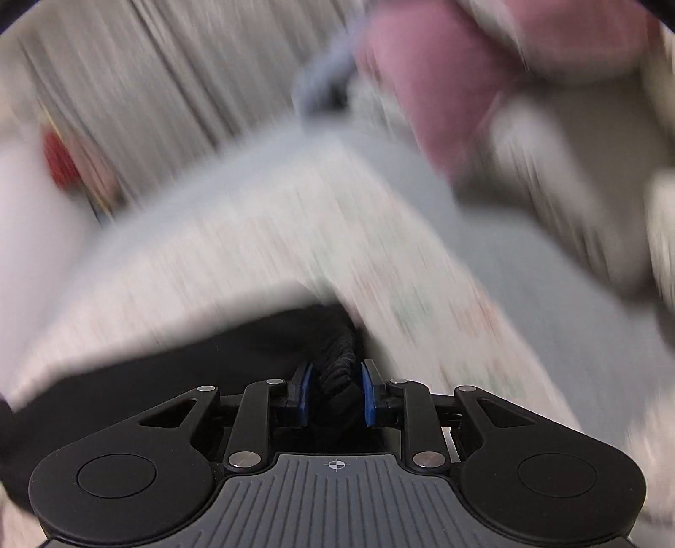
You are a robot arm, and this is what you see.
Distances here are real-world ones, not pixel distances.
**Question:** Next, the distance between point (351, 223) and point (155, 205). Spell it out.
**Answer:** one thousand forty-three millimetres

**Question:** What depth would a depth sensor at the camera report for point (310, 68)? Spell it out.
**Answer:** seven hundred thirty-four millimetres

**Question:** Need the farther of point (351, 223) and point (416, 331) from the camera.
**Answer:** point (351, 223)

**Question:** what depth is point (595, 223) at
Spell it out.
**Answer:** one hundred thirty-seven millimetres

